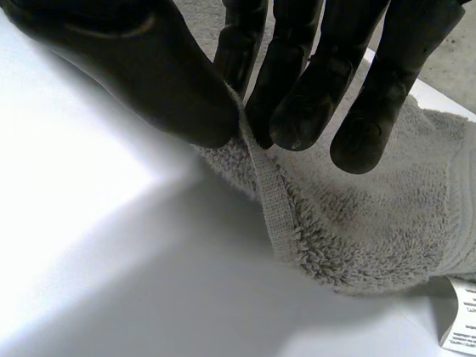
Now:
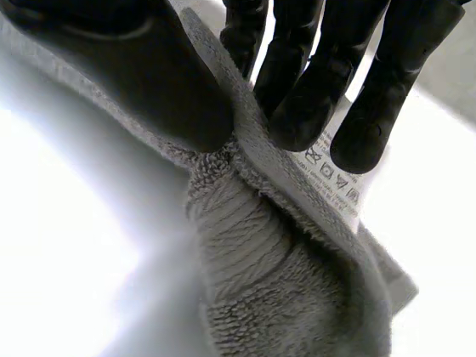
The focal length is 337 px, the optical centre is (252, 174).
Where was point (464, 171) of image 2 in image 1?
out of view
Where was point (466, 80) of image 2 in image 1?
out of view
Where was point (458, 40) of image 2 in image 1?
out of view
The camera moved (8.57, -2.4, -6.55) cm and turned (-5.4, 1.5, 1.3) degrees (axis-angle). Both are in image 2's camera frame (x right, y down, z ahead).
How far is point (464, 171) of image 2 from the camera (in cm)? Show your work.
In image 1: out of view, so can't triangulate
Estimated depth ≈ 51.8 cm
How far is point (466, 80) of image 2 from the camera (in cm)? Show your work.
In image 1: out of view, so can't triangulate
Estimated depth ≈ 56.8 cm
